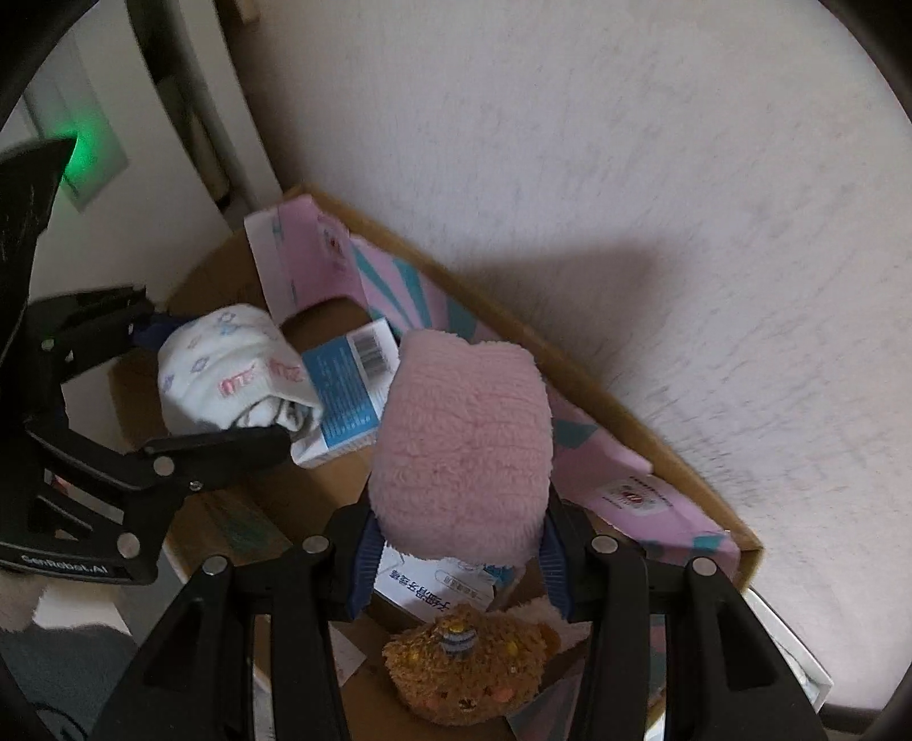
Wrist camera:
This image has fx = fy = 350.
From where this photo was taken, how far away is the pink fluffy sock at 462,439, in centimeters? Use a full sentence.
Seen from the camera, the pink fluffy sock at 462,439 lies at a depth of 10.2 cm.
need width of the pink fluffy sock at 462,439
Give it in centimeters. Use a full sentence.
From the image, the width of the pink fluffy sock at 462,439 is estimated at 5.4 cm.
